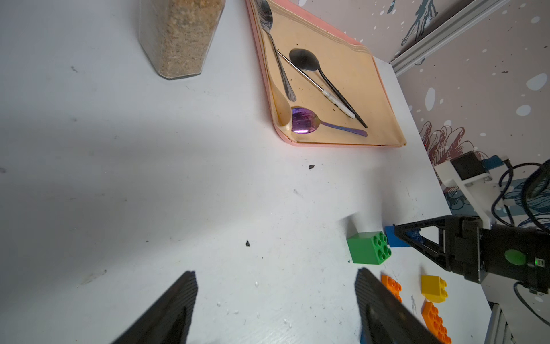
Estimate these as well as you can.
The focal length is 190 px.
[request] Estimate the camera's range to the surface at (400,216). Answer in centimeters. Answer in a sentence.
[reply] Seen from the camera, the surface at (400,216) lies at a depth of 38.1 cm.
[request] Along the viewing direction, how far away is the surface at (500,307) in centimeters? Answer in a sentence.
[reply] The camera sees the surface at (500,307) at a depth of 53.4 cm.
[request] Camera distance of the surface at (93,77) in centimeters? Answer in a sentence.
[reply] Seen from the camera, the surface at (93,77) lies at a depth of 16.5 cm.
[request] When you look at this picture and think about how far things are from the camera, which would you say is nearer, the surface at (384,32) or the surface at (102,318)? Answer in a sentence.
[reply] For the surface at (384,32) versus the surface at (102,318), closer to the camera is the surface at (102,318).
